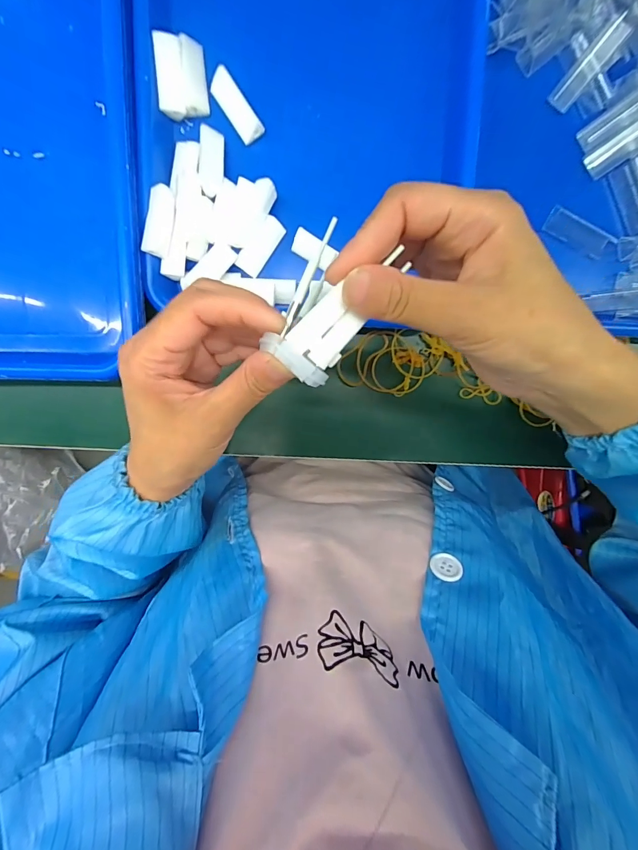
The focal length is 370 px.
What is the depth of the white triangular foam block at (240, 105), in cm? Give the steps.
Edge pixels: (213, 74), (257, 140)
True size ≈ 6.0 cm
Apparent size = sqrt((257 - 213)^2 + (140 - 74)^2) = 79 px
Depth = focal length * true size / apparent size = 370 * 6.0 / 79 = 28.1 cm
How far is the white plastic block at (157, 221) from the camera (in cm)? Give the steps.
Edge pixels: (165, 185), (153, 256)
True size ≈ 5.4 cm
Apparent size = sqrt((165 - 153)^2 + (256 - 185)^2) = 72 px
Depth = focal length * true size / apparent size = 370 * 5.4 / 72 = 27.8 cm
